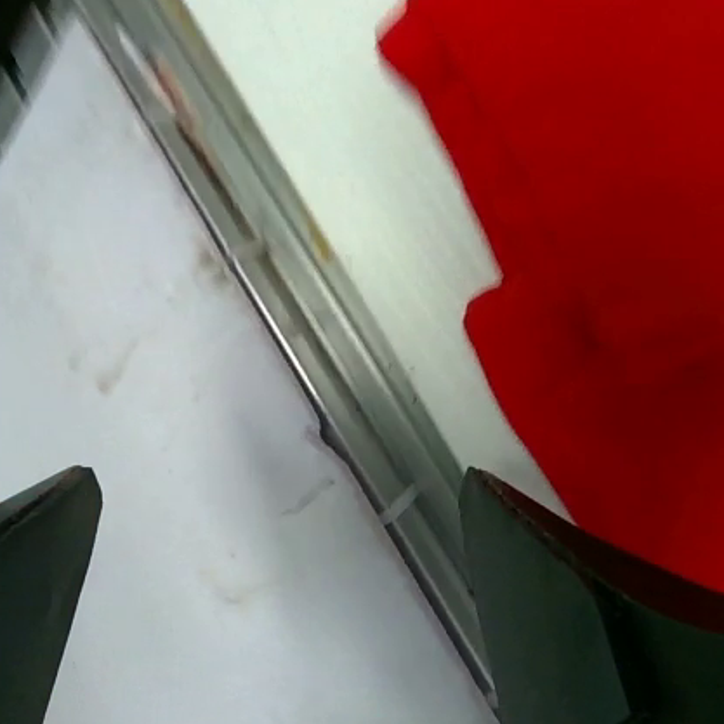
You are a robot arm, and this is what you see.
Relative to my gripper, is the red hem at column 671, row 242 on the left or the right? Pretty sure it's right.
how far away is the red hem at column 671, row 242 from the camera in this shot Its depth is about 144 mm.
